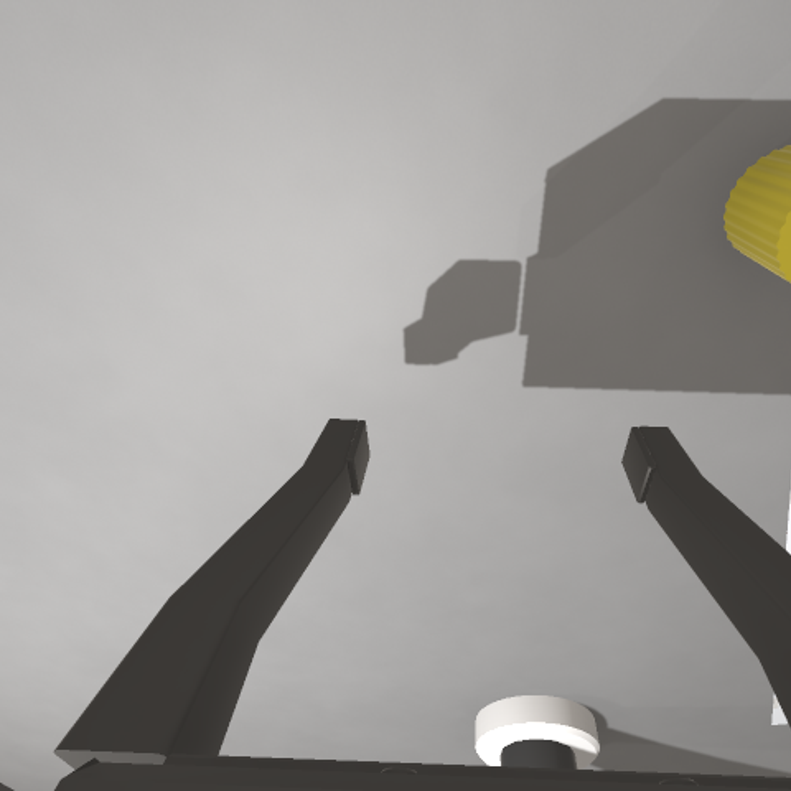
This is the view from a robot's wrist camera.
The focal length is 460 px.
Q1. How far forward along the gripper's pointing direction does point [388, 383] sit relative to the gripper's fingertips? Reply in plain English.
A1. The forward offset of point [388, 383] from the gripper's fingertips along the approach axis is 4.5 cm.

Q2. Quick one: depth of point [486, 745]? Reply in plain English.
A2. Point [486, 745] has a depth from the camera of 32.8 cm.

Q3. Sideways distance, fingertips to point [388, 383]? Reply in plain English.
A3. The sideways correction needed to align the end effector with point [388, 383] is 4.1 cm left.

